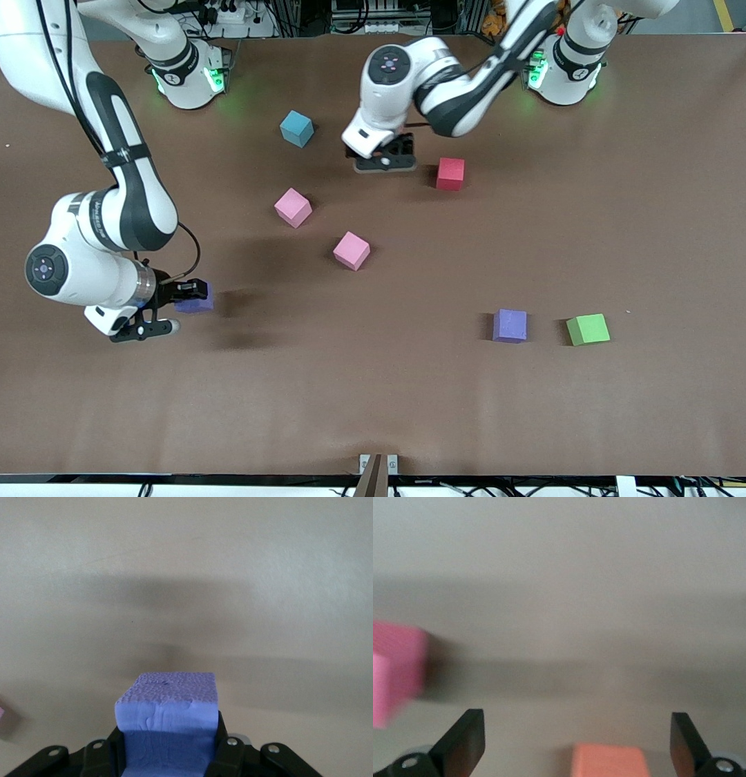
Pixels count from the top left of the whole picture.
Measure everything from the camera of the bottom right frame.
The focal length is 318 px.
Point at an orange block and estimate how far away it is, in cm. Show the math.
Position in the image: (610, 774)
Edge pixels: (572, 771), (648, 771)
Apparent size = 648 - 572 = 76 px
True size: about 6.5 cm
Distance from the camera = focal length * true size / apparent size = 318 * 6.5 / 76 = 27.2 cm
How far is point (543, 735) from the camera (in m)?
0.303
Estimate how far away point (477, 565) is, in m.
0.263
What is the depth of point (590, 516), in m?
0.258
